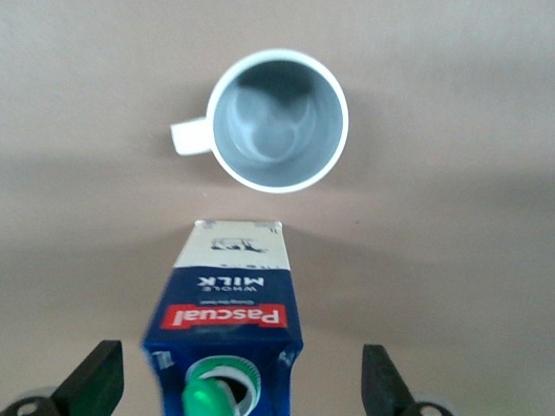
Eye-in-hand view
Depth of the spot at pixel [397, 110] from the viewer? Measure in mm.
329 millimetres
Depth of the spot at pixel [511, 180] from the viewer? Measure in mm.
349 millimetres
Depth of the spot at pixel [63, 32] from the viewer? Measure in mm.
302 millimetres
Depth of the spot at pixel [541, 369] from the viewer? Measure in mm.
399 millimetres
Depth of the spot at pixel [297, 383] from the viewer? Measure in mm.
390 millimetres
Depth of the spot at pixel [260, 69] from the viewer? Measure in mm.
284 millimetres
